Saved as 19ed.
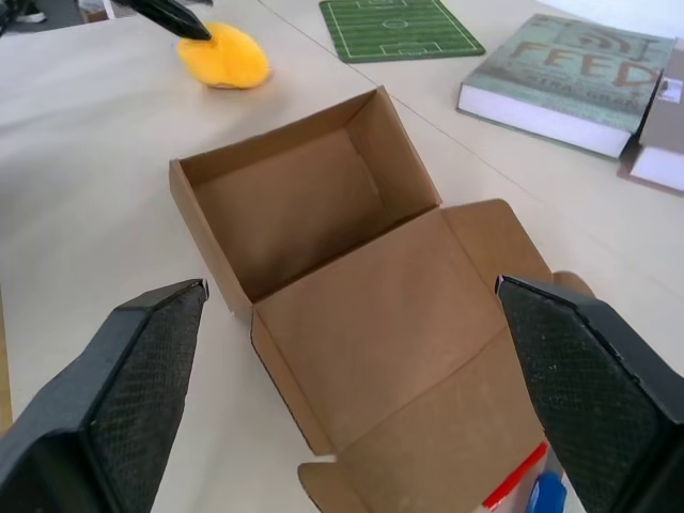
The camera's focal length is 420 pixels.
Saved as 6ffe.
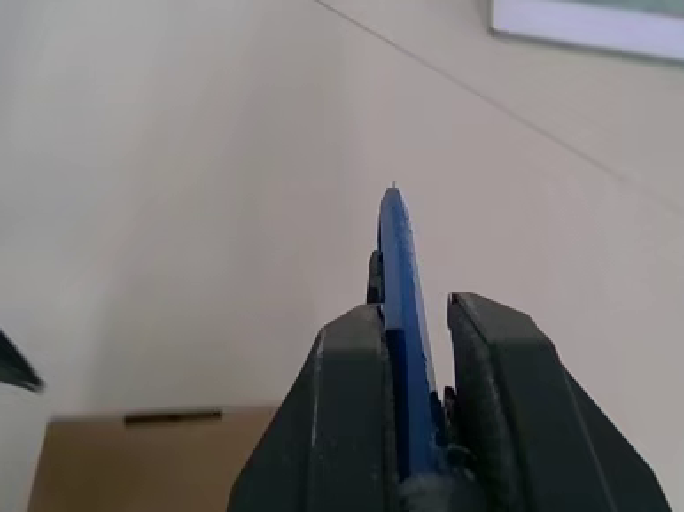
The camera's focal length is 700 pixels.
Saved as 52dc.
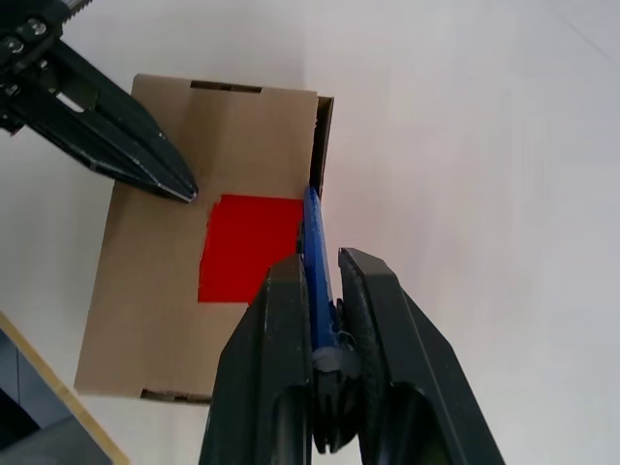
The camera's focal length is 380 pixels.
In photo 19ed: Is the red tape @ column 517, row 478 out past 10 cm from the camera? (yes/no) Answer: Yes
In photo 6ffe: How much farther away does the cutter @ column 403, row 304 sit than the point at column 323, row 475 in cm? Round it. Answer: The additional distance from the camera to the cutter @ column 403, row 304, beyond the point at column 323, row 475, is 3 cm.
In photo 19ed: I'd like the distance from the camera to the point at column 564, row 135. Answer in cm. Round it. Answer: The point at column 564, row 135 lies at roughly 41 cm from the camera.
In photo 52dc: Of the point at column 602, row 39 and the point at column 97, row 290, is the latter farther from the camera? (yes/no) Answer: No
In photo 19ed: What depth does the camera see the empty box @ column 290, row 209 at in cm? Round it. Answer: From the lens, the empty box @ column 290, row 209 is about 29 cm away.
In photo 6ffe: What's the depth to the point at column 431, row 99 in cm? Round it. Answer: Relative to the camera, the point at column 431, row 99 sits at a depth of 38 cm.
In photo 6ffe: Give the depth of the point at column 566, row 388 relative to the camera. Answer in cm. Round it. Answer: The point at column 566, row 388 has a depth from the camera of 7 cm.
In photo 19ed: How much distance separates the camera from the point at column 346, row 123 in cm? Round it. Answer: From the look of it, the point at column 346, row 123 is 31 cm from the camera.
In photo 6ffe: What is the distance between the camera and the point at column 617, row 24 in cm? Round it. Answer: The scene depth at the point at column 617, row 24 is 36 cm.
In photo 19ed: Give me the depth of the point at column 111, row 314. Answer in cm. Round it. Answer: The scene depth at the point at column 111, row 314 is 7 cm.
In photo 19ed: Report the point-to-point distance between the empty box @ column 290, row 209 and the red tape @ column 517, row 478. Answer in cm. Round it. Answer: The estimated distance from the red tape @ column 517, row 478 to the empty box @ column 290, row 209 is 21 cm.
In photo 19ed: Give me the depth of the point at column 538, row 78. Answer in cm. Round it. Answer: The estimated depth of the point at column 538, row 78 from the camera is 44 cm.
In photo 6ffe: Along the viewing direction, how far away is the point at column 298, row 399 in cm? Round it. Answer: The point at column 298, row 399 sits 7 cm from the camera.
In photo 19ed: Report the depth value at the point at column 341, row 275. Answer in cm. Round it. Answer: The point at column 341, row 275 has a depth from the camera of 23 cm.
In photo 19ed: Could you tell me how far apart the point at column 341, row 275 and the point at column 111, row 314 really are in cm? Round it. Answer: As the crow flies, the point at column 341, row 275 to the point at column 111, row 314 is 16 cm.
